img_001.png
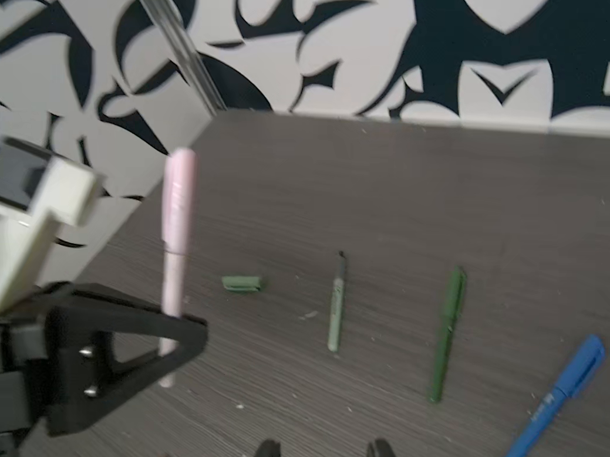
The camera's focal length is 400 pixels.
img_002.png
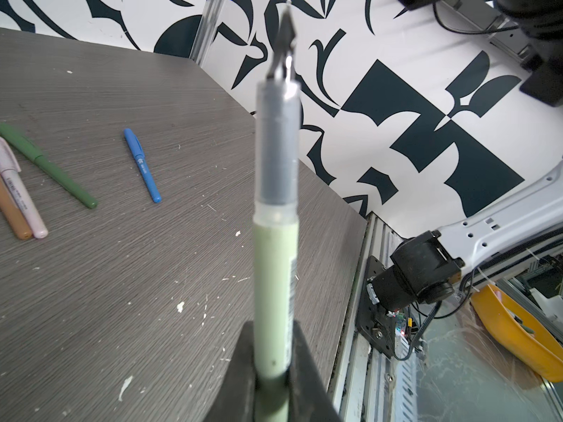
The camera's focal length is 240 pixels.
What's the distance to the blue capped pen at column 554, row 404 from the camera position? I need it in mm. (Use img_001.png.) About 313 mm
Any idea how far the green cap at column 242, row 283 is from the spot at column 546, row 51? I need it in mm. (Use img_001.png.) About 471 mm
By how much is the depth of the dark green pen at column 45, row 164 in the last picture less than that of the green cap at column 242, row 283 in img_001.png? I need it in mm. 268 mm
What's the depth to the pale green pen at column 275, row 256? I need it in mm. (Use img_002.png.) About 59 mm
